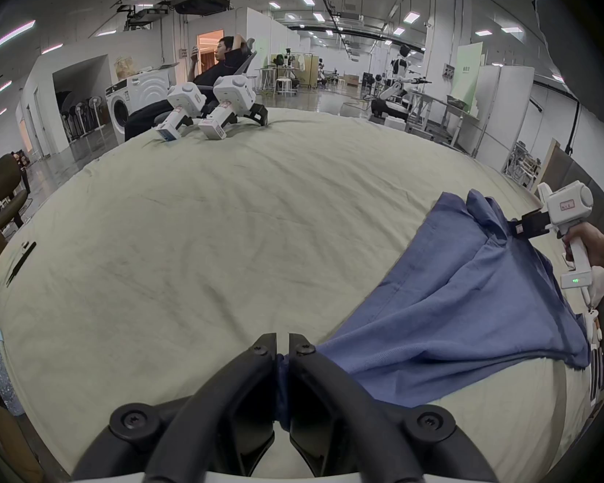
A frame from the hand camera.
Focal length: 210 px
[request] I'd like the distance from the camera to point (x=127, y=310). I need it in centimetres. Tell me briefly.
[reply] Around 14.2 centimeters.
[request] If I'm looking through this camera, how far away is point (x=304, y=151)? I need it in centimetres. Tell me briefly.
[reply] Roughly 42.1 centimeters.
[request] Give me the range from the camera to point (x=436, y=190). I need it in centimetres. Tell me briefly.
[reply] 37.4 centimeters or so.
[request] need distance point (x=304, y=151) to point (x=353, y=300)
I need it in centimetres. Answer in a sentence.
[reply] They're about 34.7 centimeters apart.
